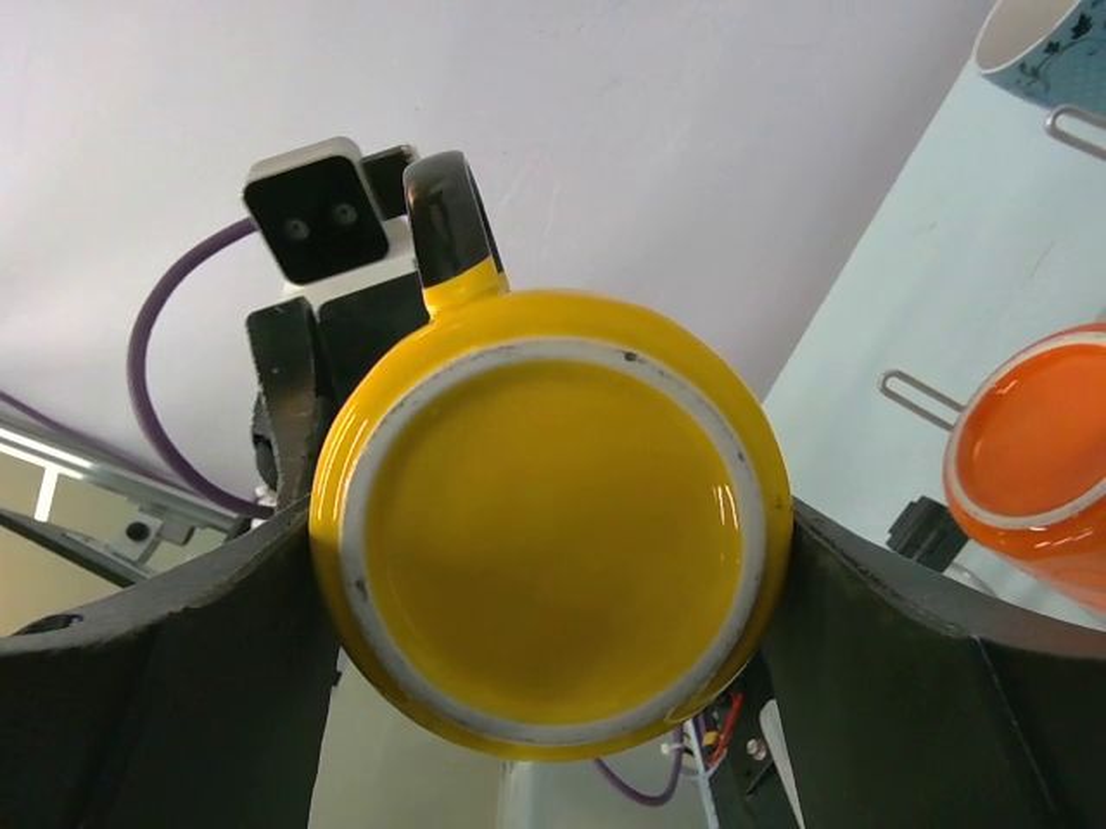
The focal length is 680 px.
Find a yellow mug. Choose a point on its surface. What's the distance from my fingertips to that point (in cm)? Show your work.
Where the fingertips would meet: at (555, 495), depth ≈ 14.9 cm
Yellow mug: at (550, 499), depth ≈ 11.1 cm
Forward = object depth - fingertip depth = 11.1 - 14.9 = -3.8 cm
Right of the fingertips ≈ 0.0 cm
Down from the fingertips ≈ -0.4 cm
Straight-line distance = √(forward² + right² + down²) = √((-3.8)² + 0.0² + (-0.4)²) = 3.8 cm
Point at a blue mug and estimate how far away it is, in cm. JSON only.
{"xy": [1039, 47], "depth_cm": 34.0}
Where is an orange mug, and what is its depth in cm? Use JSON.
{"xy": [1023, 475], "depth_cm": 21.4}
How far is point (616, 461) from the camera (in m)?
0.109
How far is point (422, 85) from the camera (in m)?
0.665
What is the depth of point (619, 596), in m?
0.113
